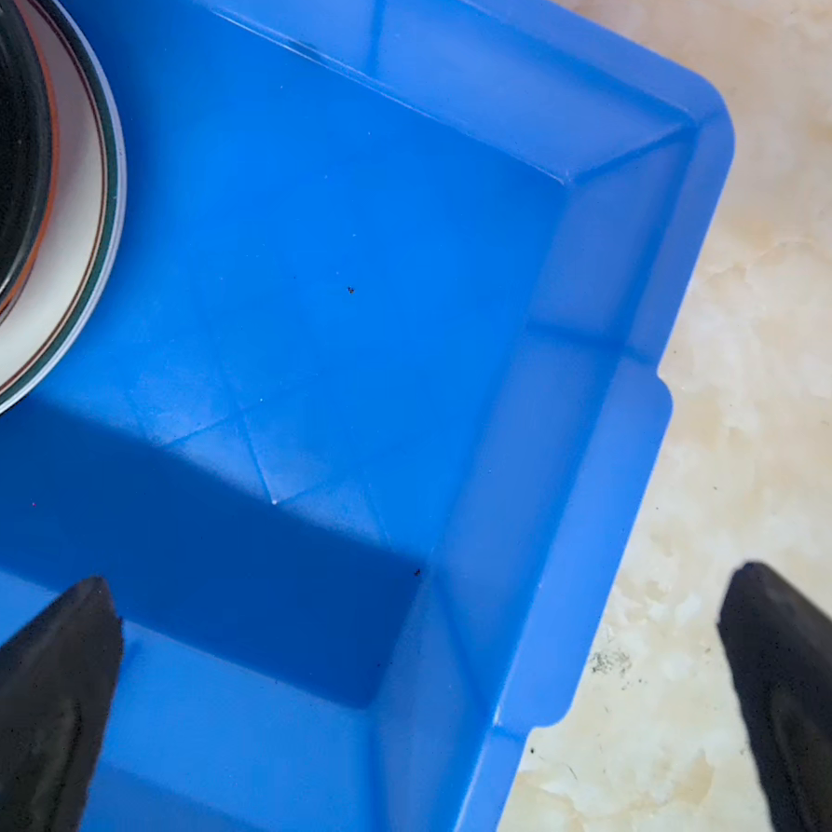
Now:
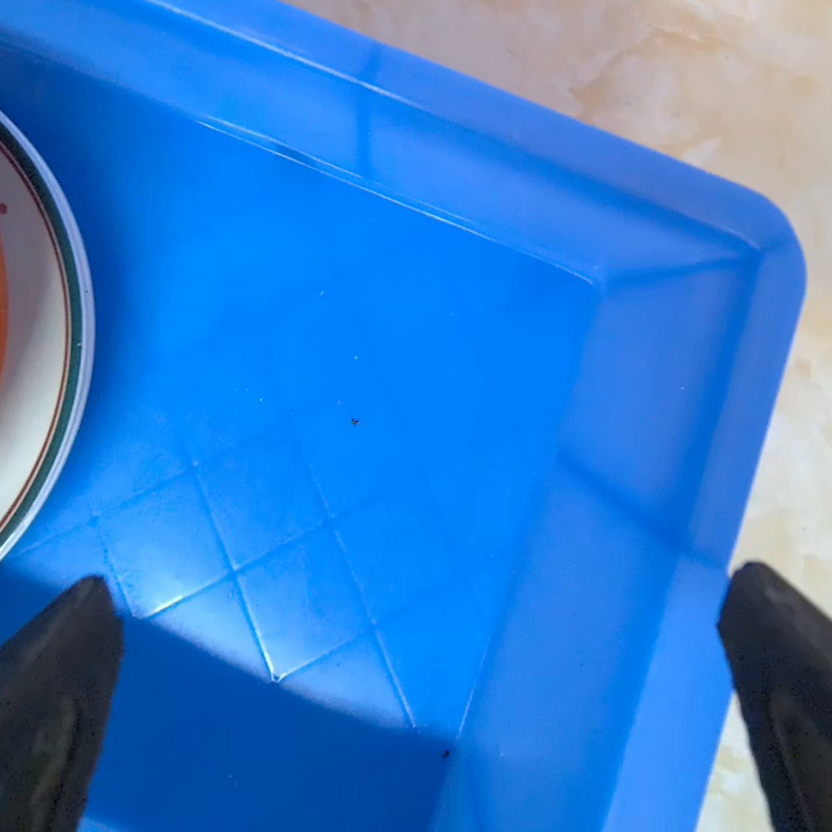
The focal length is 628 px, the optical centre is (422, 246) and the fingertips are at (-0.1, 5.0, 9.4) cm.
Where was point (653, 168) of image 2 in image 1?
[622, 52]
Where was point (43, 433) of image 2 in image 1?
[79, 276]
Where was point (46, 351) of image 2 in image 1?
[83, 205]
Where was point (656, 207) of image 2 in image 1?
[619, 85]
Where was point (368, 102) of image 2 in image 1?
out of view
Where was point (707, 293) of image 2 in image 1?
[652, 172]
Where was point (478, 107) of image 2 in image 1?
out of view
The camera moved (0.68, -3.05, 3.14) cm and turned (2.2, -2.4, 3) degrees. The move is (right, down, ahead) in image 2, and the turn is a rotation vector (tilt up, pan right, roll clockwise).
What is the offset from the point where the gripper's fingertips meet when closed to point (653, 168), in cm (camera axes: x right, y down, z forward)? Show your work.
Same point in image 1: (622, 52)
Lens distortion: small, but non-square pixels can throw off triangulation
Depth ≈ 14.1 cm
Right of the camera ≈ 5.2 cm
Down from the camera ≈ -1.6 cm
Offset = (right, down, depth) − fingertips = (5.2, -1.6, 14.1) − (-0.1, 5.0, 9.4) = (5.3, -6.6, 4.7) cm
Is that point where the fingertips would close? no
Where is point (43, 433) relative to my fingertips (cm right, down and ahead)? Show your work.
Same point in image 1: (79, 276)
Lens distortion: small
With the camera's turn undone = (79, 276) rotated by (-2.2, 2.4, -3) degrees = (114, 316)
Disparity in y = 316 − 433 = -117 px
Pixels from centre = 316 − 246 = 70 px
Depth = (focal length × move down − pixels from centre × move ahead) ÷ disparity = (628 × (-3.05) − 70 × 3.14) ÷ (-117) = (-1915.4 − 219.8) ÷ (-117) = -2135.2 ÷ (-117) = 18.2 cm
Right of the camera ≈ -10.9 cm
Down from the camera ≈ 5.1 cm
Offset = (right, down, depth) − fingertips = (-10.9, 5.1, 18.2) − (-0.1, 5.0, 9.4) = (-10.8, 0.1, 8.8) cm
Is that point where the fingertips would close? no
